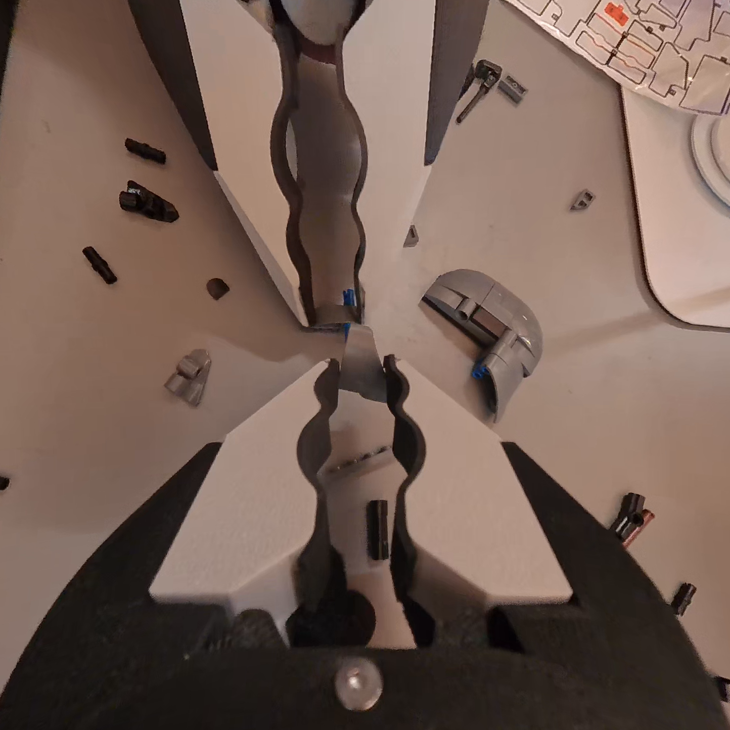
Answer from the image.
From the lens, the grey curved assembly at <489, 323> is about 8in away.
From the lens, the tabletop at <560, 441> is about 8in away.
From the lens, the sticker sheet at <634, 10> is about 11in away.
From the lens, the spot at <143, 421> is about 6in away.
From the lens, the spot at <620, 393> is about 9in away.
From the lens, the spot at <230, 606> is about 2in away.
